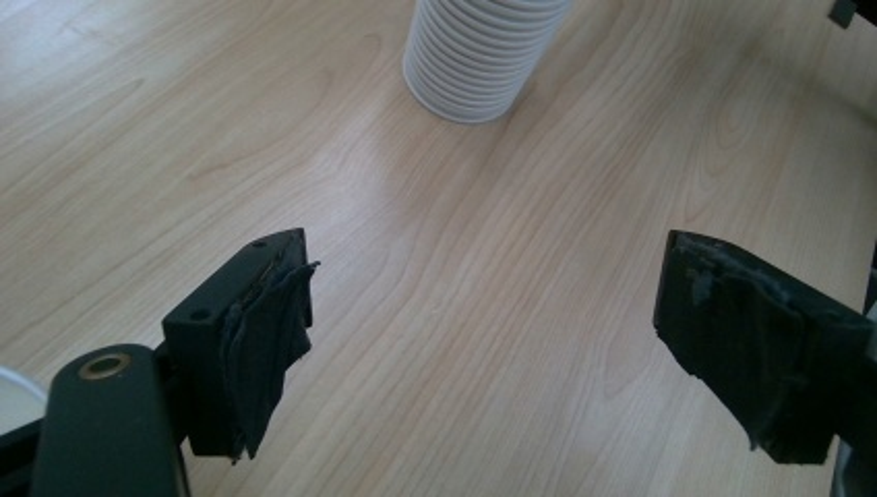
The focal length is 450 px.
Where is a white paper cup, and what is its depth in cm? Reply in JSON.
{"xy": [478, 40], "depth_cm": 21.1}
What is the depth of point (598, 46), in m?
0.319
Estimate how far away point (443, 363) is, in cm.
20.8
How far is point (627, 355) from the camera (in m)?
0.232
